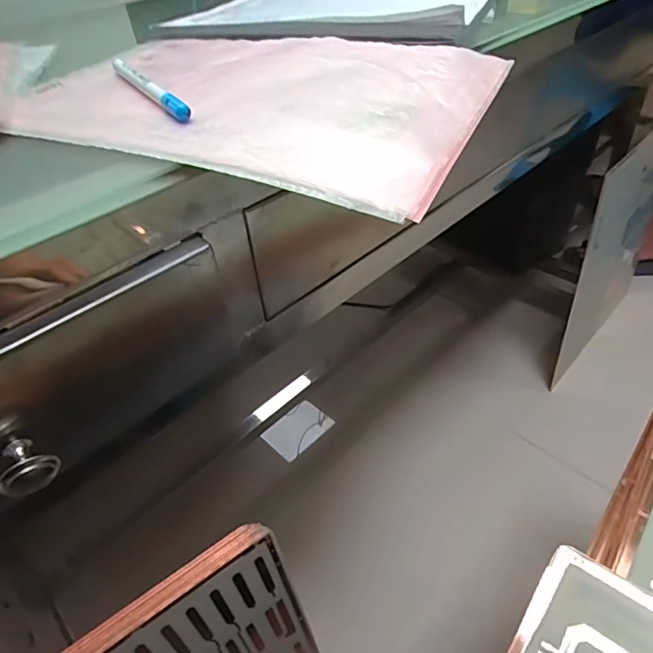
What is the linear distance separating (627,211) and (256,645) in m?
0.919

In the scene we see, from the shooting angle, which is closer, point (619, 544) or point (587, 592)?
point (587, 592)

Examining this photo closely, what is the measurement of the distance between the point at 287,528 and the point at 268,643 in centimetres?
48.3

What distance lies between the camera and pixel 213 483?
0.865 meters

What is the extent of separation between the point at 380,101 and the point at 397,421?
0.796m

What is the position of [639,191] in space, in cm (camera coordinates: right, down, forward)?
(59.0, -25.5, 90.4)

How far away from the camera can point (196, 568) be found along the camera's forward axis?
347 mm

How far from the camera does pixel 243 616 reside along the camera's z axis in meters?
0.390

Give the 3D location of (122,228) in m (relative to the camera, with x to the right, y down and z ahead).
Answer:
(-0.098, -0.047, 0.230)

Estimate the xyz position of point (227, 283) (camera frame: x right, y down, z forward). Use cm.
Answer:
(-6.1, -2.7, 29.6)

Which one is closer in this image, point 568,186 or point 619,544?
point 619,544

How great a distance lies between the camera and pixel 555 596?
267 mm

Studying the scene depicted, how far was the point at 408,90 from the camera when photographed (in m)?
0.291

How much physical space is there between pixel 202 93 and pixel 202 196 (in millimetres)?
97

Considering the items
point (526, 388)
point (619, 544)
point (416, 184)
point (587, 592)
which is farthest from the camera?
point (526, 388)

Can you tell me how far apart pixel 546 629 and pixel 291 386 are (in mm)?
708

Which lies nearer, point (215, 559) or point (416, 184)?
point (416, 184)

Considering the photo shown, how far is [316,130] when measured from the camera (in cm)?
25.5

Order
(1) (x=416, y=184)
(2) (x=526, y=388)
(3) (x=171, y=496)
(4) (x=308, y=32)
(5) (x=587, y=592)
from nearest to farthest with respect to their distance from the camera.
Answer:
1. (1) (x=416, y=184)
2. (5) (x=587, y=592)
3. (4) (x=308, y=32)
4. (3) (x=171, y=496)
5. (2) (x=526, y=388)

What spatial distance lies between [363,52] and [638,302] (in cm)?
138.7

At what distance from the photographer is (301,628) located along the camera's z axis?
1.501 ft

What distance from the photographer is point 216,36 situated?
438 millimetres

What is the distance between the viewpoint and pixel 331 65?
0.323 metres
